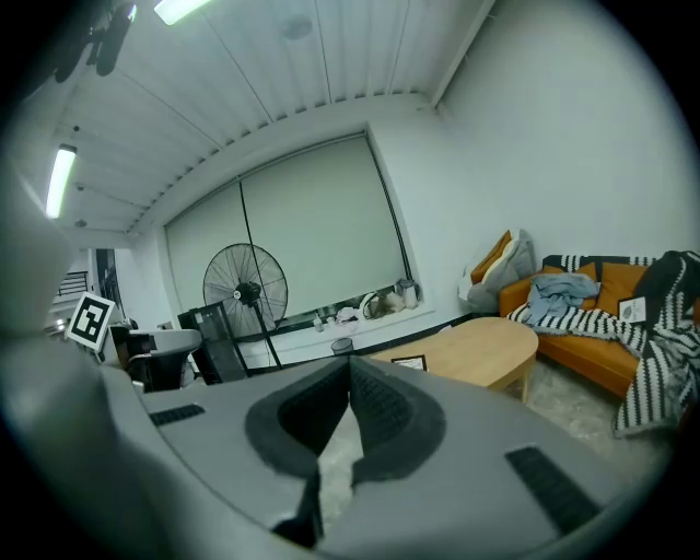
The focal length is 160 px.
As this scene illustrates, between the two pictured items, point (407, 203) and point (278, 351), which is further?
point (278, 351)

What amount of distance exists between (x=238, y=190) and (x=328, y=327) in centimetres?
206.8

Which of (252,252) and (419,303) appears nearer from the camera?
(252,252)

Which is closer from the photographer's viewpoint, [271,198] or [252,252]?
[252,252]

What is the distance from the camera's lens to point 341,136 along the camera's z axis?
1653 mm

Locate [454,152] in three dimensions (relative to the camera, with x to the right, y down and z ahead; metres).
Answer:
(1.231, -1.468, 1.456)

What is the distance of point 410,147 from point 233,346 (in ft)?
9.904

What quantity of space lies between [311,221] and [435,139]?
5.816 feet

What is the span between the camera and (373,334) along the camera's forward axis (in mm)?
1690

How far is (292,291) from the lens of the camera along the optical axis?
189.0 centimetres

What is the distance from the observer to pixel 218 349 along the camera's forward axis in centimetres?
147.1

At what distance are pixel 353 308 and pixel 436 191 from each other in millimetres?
1586

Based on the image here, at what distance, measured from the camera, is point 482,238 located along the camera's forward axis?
1543mm

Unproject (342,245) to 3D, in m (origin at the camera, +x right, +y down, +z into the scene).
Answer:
(-0.071, -0.367, 1.834)

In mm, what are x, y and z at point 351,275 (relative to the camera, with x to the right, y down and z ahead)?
(28, -34, 1868)

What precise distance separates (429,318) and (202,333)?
2.460 m

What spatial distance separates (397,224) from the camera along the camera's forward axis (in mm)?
1798

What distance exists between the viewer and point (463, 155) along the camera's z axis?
1451 millimetres

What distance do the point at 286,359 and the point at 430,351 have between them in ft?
5.316

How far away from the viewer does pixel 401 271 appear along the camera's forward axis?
1.861m

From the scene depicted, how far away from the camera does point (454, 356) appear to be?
682 millimetres
